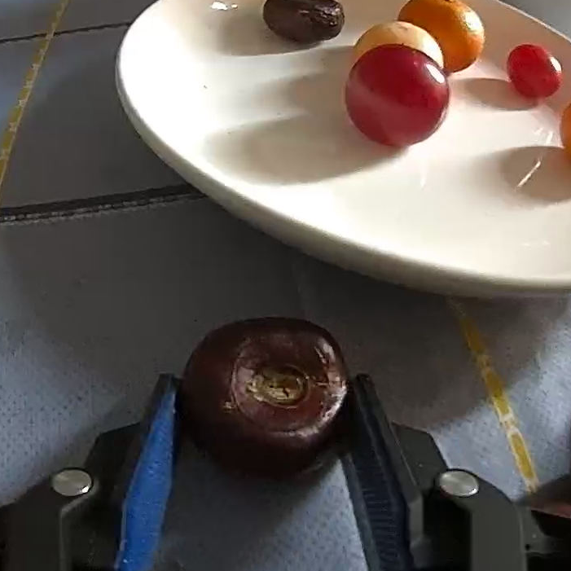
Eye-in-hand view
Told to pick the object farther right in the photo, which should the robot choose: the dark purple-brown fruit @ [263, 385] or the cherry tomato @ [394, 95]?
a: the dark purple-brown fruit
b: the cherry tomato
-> b
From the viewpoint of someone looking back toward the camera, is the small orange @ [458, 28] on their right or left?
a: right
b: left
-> b
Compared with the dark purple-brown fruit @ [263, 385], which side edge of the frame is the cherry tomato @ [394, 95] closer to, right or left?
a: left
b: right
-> b
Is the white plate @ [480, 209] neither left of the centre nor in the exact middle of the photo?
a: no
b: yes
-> b
